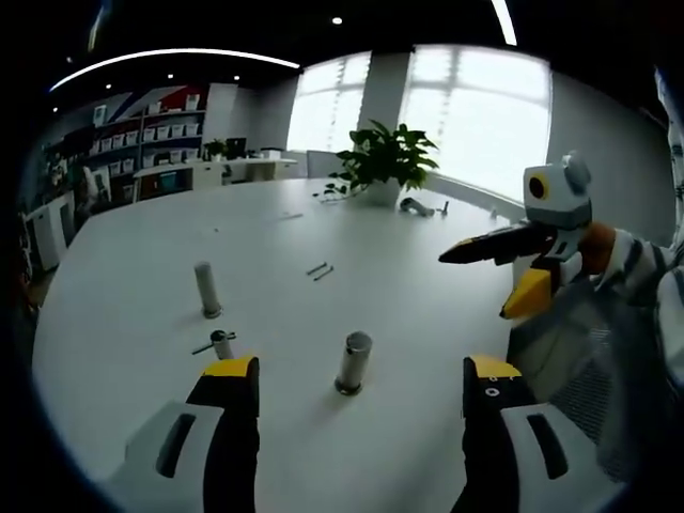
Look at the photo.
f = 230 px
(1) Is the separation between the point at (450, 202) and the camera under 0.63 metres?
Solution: no
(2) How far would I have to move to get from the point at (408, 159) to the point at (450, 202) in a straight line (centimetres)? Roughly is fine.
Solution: 77
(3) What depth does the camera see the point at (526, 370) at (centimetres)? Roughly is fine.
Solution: 23
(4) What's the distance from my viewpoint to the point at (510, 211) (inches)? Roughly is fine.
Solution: 74
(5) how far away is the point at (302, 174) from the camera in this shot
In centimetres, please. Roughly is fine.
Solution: 366
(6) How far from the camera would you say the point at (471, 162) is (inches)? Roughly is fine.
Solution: 81
